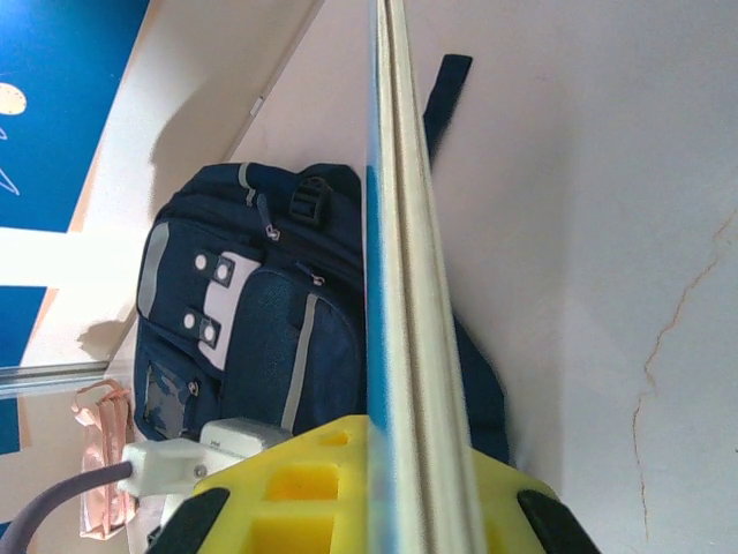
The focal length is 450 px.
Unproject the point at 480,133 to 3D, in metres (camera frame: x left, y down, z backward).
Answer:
(-0.079, -0.097, -0.309)

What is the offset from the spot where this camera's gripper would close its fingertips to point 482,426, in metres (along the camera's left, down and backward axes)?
(-0.069, 0.056, -0.176)

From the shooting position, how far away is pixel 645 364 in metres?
0.232

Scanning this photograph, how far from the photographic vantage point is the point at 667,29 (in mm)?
233

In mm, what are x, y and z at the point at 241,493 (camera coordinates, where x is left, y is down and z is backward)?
(17, 30, -63)

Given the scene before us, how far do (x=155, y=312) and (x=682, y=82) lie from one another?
0.487 metres

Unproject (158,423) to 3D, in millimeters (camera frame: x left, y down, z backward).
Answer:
(231, 165, -501)

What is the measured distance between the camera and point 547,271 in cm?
27.1

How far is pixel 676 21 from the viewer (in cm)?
23.1

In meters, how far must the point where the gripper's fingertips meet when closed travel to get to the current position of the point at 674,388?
0.201

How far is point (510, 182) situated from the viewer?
291 millimetres

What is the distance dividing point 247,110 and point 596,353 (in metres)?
0.476

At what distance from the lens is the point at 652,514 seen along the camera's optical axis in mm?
226

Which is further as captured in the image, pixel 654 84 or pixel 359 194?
pixel 359 194

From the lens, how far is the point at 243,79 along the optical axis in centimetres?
51.8

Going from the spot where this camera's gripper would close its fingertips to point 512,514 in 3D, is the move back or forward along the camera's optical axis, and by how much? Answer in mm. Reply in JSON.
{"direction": "back", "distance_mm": 36}

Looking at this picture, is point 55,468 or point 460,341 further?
point 55,468

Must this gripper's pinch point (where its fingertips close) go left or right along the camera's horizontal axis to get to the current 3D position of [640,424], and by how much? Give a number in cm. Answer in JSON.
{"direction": "right", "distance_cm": 14.1}

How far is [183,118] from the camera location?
529 mm

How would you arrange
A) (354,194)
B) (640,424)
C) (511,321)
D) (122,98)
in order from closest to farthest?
(640,424)
(511,321)
(354,194)
(122,98)

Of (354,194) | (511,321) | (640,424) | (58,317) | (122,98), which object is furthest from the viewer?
(58,317)

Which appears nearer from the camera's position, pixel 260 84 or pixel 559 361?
pixel 559 361

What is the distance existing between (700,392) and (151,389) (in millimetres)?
504

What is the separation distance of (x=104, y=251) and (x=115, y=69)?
295 millimetres

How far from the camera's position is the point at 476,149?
0.310 metres

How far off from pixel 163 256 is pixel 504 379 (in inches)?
14.65

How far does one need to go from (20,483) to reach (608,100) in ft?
3.140
